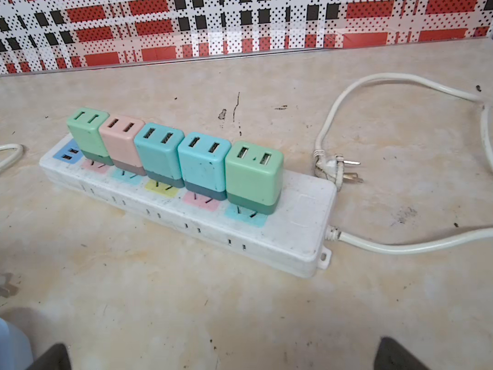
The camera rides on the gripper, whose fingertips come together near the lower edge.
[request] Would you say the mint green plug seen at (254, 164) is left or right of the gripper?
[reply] Right.
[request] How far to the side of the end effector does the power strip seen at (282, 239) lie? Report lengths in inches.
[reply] Around 1.9 in to the right.
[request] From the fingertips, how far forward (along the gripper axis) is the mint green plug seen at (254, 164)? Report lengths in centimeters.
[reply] 14.4 cm ahead.
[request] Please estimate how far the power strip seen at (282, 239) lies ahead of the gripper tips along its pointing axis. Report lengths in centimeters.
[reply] About 13.0 cm along the axis.
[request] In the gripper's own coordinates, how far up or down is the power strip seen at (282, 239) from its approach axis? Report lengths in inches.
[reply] Shift 1.9 in down.
